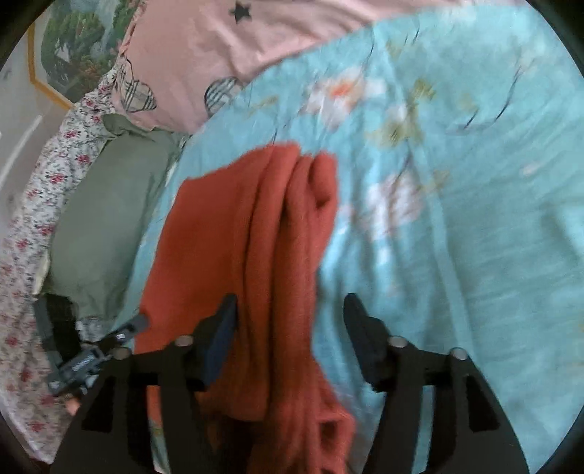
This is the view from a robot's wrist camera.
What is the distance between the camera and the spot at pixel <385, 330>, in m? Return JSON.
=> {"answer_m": 0.082}
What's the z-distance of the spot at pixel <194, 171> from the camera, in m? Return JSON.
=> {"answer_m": 0.399}
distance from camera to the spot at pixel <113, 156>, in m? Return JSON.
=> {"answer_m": 0.481}
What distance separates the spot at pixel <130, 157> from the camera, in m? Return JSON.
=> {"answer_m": 0.491}
